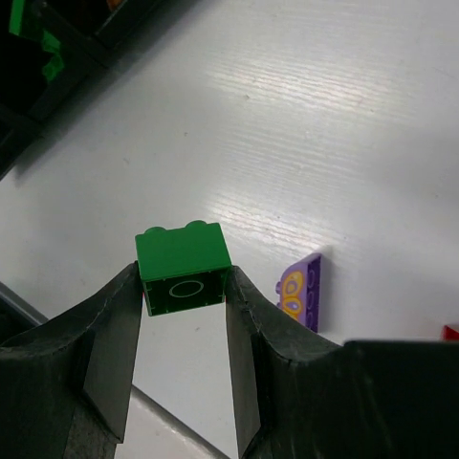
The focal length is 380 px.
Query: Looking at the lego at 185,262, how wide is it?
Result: 31 mm
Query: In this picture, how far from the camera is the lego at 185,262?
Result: 133 mm
